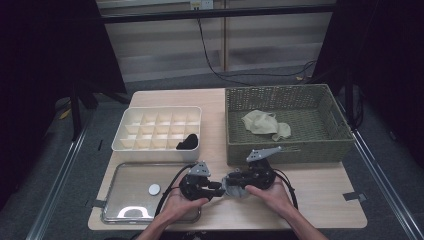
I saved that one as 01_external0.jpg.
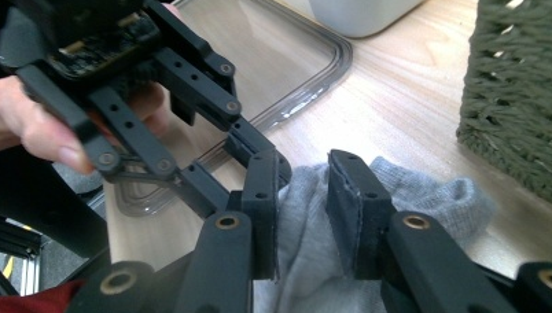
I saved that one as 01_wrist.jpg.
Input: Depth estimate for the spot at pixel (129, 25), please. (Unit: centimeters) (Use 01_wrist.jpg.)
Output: 14 cm.
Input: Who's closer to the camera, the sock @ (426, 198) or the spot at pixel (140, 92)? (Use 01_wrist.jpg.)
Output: The sock @ (426, 198).
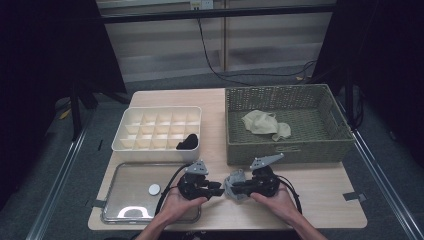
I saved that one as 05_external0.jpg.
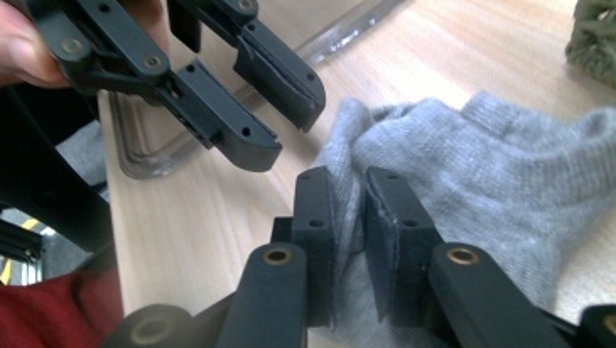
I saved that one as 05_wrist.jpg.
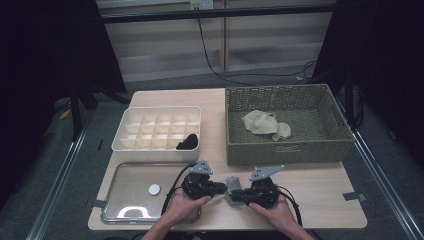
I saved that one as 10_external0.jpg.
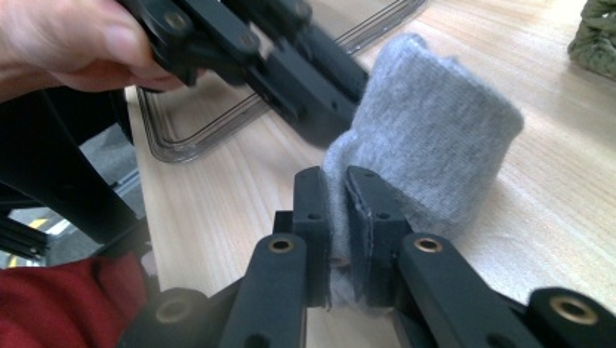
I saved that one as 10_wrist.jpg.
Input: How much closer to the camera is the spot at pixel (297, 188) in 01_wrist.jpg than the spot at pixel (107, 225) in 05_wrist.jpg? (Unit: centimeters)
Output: 32 cm.
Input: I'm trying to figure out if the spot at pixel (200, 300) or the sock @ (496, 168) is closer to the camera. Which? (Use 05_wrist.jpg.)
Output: The sock @ (496, 168).
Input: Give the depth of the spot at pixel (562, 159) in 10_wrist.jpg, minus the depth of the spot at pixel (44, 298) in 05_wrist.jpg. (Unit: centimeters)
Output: -15 cm.
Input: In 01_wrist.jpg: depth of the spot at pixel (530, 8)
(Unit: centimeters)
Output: 8 cm.
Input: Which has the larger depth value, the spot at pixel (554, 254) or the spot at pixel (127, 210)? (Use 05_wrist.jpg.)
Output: The spot at pixel (127, 210).
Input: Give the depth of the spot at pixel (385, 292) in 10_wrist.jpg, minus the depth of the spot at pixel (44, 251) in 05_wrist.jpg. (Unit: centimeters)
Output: -120 cm.
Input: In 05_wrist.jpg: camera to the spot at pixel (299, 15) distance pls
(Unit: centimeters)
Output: 22 cm.
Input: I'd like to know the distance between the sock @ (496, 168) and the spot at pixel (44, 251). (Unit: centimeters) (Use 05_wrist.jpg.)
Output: 155 cm.
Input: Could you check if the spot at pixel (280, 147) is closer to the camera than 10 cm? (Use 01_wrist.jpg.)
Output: No.
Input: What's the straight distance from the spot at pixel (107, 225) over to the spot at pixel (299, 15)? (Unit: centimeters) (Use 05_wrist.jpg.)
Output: 36 cm.
